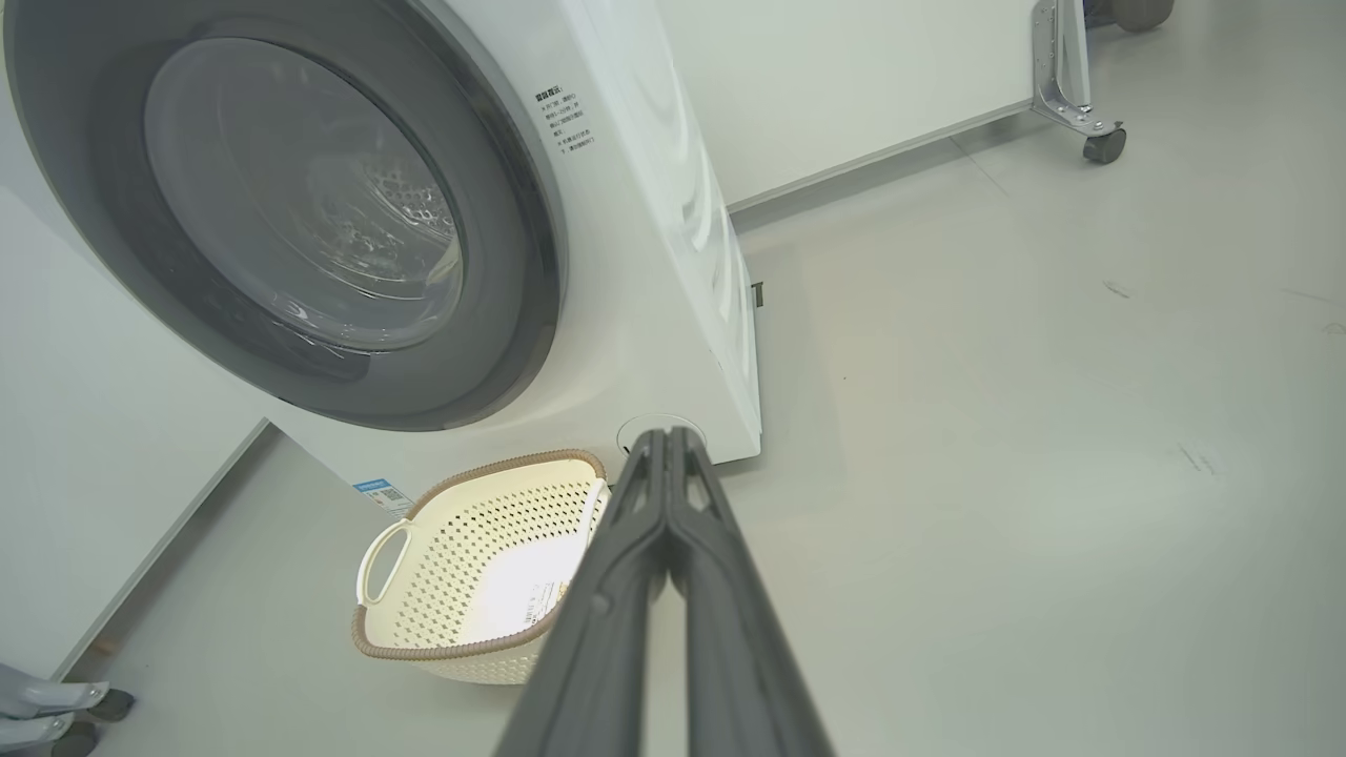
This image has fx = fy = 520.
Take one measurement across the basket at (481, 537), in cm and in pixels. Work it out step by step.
Actual span ≈ 23.8 cm
Edges: (423, 669), (517, 458)
Span in pixels = √((517 - 423)² + (669 - 458)²) = 231 px
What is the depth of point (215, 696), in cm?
75.8
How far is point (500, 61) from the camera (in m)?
0.36
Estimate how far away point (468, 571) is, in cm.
67.5
